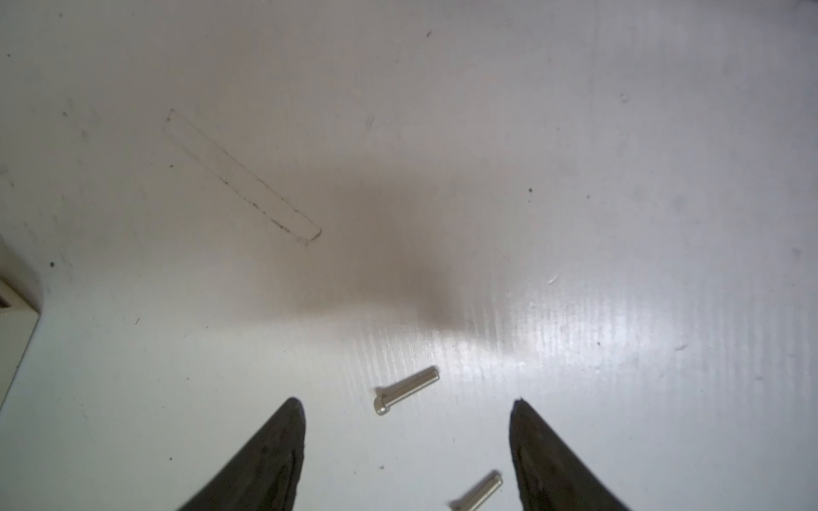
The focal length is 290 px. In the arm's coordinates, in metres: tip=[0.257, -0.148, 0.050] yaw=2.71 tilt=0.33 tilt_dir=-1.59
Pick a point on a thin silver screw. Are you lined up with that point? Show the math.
Thin silver screw: at (427, 377)
Going straight down, the gripper lands at: (418, 352)
Error right in the picture: about 0.004 m
Error up in the picture: about -0.011 m
Picture right, in the arm's axes = (cos(yaw), sin(yaw)) = (cos(2.71), sin(2.71)) = (-0.908, 0.418)
Picture up, in the arm's axes = (-sin(yaw), cos(yaw)) = (-0.418, -0.908)
Move = error right * picture right + error up * picture up = 0.004 * (-0.908, 0.418) + (-0.011) * (-0.418, -0.908) = (0.001, 0.012) m
Goal = tip + move = (0.257, -0.148) + (0.001, 0.012) = (0.258, -0.136) m
Distance to move = sqrt(0.001^2 + 0.012^2) = 0.012 m
Lined up (within 0.02 m)? 0.012 < 0.02, so yes
